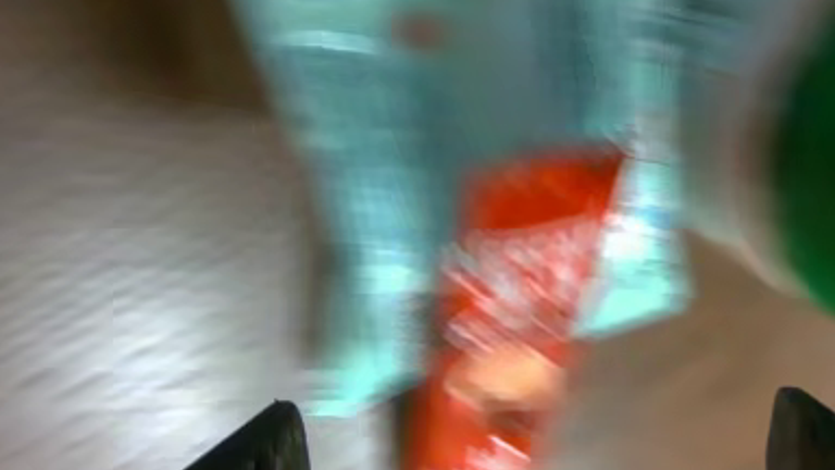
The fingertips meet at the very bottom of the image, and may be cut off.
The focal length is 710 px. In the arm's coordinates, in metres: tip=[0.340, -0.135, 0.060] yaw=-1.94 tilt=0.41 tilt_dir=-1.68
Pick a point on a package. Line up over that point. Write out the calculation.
Package: at (518, 266)
Where the gripper would land: (441, 327)
Gap right in the image ≈ 0.014 m
Gap up in the image ≈ 0.012 m
Image right, in the arm's axes = (cos(yaw), sin(yaw)) = (cos(-1.94), sin(-1.94)) = (-0.361, -0.933)
Image up, in the arm's axes = (-sin(yaw), cos(yaw)) = (0.933, -0.361)
Move = gap right × image right + gap up × image up = 0.014 × (-0.361, -0.933) + 0.012 × (0.933, -0.361) = (0.006, -0.017) m
Target = tip + move = (0.340, -0.135) + (0.006, -0.017) = (0.346, -0.152) m
Distance to move = √(0.006² + (-0.017)²) = 0.018 m
Lined up already (within 0.02 m)? 0.018 < 0.02, so yes
